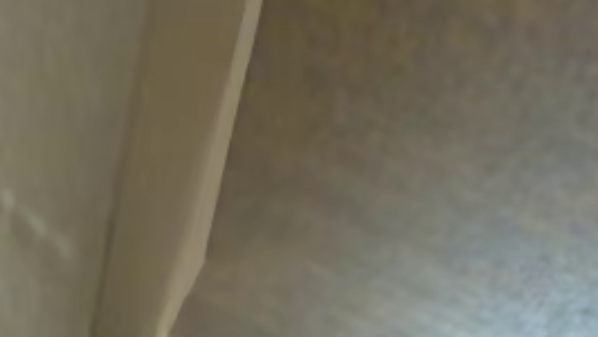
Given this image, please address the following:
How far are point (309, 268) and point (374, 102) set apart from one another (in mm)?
44

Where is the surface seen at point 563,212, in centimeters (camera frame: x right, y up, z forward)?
(5.6, -1.0, 17.3)

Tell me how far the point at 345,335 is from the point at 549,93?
0.073 meters

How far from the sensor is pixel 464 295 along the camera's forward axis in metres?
0.181

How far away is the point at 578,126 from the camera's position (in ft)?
0.551

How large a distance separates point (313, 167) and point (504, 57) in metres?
0.047

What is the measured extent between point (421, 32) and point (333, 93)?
2.3 cm

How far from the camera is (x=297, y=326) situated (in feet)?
0.613

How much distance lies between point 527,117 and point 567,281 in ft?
0.128

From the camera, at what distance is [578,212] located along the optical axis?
0.173 meters

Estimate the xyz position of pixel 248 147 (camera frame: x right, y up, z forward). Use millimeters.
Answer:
(-13, 5, 175)

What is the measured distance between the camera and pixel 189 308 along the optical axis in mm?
188

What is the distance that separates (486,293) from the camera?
180 mm

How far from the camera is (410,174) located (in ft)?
0.570

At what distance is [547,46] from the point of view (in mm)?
164

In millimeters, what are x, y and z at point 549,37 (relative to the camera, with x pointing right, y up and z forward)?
(50, 27, 163)

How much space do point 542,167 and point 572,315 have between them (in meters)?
0.036

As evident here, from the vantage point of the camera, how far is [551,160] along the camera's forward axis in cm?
17.1
